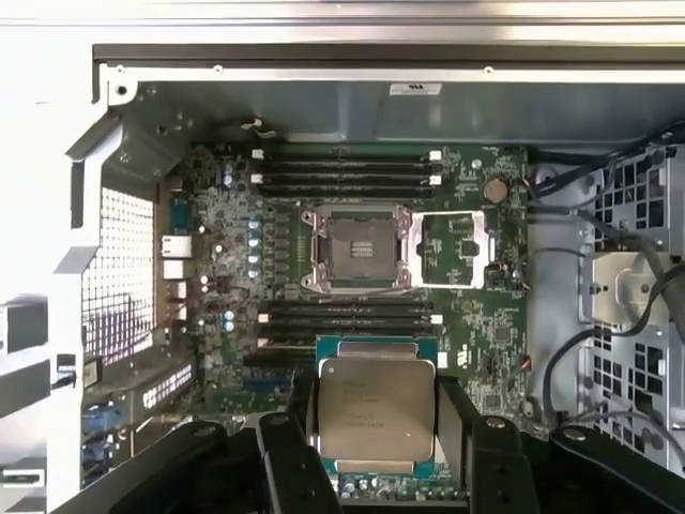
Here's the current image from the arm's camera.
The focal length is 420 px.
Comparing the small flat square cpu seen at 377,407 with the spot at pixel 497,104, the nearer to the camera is the small flat square cpu seen at 377,407.
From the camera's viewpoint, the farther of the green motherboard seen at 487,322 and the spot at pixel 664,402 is the green motherboard seen at 487,322.
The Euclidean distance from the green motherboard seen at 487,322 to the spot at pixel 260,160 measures 238 mm.
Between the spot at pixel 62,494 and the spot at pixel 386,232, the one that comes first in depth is the spot at pixel 62,494.
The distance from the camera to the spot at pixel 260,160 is 352 mm.
